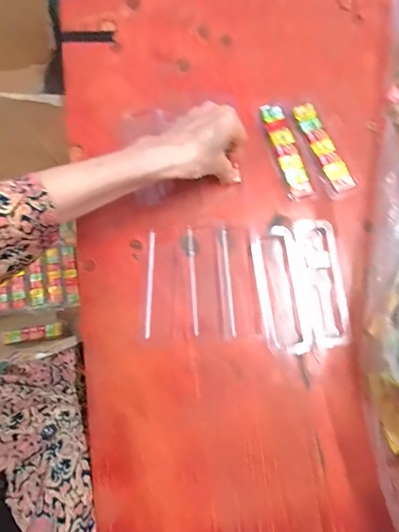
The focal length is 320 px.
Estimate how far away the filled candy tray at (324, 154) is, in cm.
38.6
